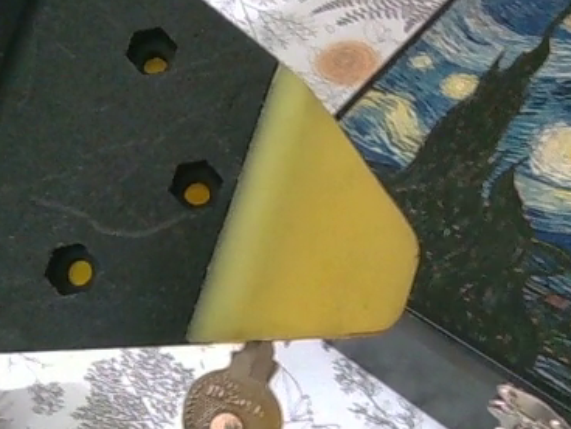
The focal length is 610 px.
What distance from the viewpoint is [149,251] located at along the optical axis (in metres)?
0.070

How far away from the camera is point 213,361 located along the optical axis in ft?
0.957

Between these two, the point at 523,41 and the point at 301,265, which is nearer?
the point at 301,265

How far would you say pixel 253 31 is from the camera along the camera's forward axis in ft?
1.418

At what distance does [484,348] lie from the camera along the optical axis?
0.197 metres

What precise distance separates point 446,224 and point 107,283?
17.4 cm

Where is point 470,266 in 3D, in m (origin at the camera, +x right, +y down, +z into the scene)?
(0.063, 0.018, 0.214)

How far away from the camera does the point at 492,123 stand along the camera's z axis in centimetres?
25.0

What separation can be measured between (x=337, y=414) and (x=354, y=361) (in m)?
0.026

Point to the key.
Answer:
(233, 412)

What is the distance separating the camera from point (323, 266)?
0.266 ft

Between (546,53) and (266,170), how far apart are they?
0.232 metres

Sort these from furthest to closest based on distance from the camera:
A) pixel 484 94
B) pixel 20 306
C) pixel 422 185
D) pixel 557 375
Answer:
pixel 484 94
pixel 422 185
pixel 557 375
pixel 20 306

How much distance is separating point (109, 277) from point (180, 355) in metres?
0.237

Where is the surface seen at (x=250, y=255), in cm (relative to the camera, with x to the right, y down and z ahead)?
(-0.4, 0.5, 7.3)

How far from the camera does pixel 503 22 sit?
0.926ft

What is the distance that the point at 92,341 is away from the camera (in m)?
0.068
